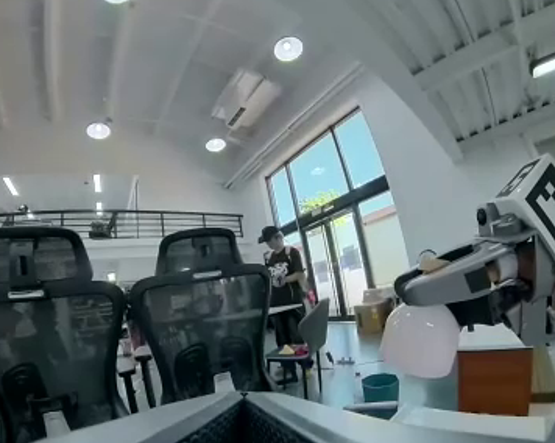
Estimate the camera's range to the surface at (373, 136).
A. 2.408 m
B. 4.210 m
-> B.
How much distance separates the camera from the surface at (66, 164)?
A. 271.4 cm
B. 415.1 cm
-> B.
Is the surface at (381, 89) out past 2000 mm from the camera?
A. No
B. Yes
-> B.
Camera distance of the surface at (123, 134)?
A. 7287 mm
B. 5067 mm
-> B.
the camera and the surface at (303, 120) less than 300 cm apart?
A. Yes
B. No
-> B.
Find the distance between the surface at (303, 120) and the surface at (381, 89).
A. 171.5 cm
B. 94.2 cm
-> A.
